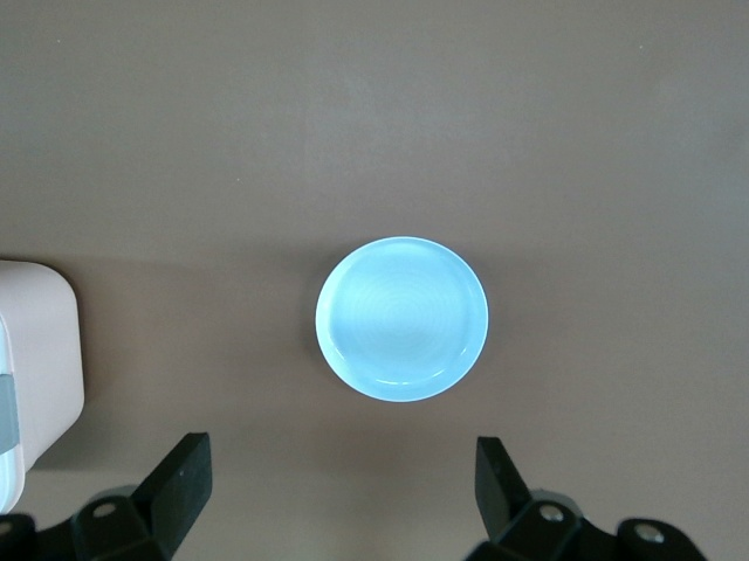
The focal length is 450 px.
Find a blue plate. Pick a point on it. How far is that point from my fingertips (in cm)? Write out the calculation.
Where the fingertips would meet: pixel (347, 447), depth ≈ 16.4 cm
Blue plate: pixel (402, 320), depth ≈ 50.0 cm
Ahead = object depth - fingertip depth = 50.0 - 16.4 = 33.6 cm
Right of the fingertips ≈ 3.8 cm
Down from the fingertips ≈ -1.7 cm
Total distance = √(ahead² + right² + down²) = √(33.6² + 3.8² + (-1.7)²) = 33.9 cm
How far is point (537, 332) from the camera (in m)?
0.510
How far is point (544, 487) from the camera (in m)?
0.554
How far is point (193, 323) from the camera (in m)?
0.501
